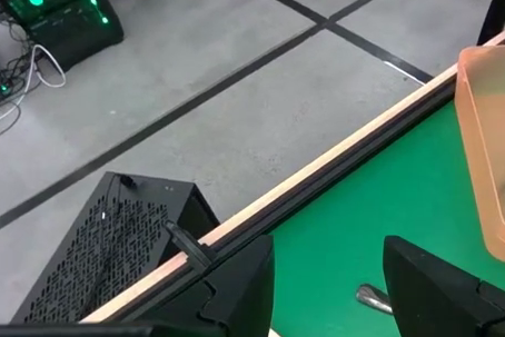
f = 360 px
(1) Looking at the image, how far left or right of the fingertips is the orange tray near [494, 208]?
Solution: 166 mm to the right
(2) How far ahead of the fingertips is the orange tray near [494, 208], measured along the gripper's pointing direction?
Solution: 199 mm
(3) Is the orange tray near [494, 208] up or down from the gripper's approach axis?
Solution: down
